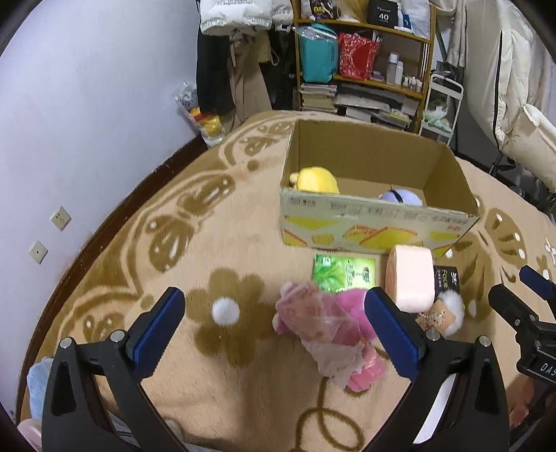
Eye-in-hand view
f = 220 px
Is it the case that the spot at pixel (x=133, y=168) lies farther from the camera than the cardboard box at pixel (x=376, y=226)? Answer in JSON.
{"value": true}
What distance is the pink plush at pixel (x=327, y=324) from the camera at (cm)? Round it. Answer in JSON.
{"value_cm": 17}
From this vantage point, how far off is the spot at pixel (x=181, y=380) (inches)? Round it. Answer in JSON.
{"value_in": 7}
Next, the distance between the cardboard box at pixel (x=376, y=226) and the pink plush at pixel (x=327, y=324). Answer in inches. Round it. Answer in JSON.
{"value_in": 5}
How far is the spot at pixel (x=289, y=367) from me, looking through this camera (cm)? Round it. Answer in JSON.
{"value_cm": 20}
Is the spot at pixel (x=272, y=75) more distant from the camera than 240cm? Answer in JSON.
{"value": false}
